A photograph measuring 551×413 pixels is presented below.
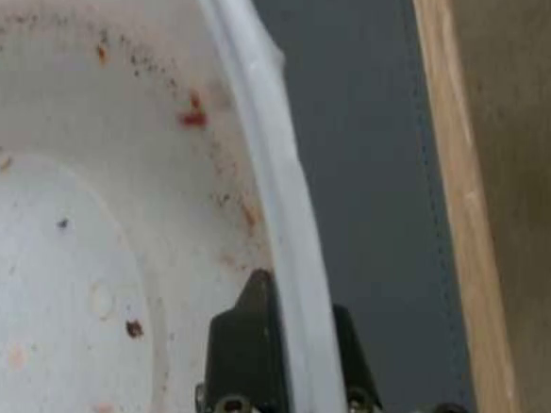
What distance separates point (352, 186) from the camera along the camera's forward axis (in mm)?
188

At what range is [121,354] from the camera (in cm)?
17.8

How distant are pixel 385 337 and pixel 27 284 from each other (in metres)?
0.146

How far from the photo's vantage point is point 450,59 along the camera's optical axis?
0.188m

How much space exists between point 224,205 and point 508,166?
2.526 ft

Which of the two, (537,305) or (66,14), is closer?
(66,14)

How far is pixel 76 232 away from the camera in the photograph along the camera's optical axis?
18.5 centimetres

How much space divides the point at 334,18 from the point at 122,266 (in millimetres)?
116

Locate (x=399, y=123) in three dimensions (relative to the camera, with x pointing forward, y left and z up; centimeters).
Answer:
(18.6, -4.7, 2.4)

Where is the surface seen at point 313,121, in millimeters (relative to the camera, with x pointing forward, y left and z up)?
(197, -15, 26)

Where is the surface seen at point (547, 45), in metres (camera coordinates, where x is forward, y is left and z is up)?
(0.832, -0.452, 0.199)

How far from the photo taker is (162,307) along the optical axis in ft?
0.581

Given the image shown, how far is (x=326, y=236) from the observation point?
18.9 centimetres

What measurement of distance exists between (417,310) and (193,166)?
93 mm

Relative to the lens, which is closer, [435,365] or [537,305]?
[435,365]

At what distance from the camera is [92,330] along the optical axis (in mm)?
180

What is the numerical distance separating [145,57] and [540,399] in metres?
0.793

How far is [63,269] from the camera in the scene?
0.184 metres

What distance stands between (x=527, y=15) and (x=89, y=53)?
859 mm

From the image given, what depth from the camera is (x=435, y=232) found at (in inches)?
7.01
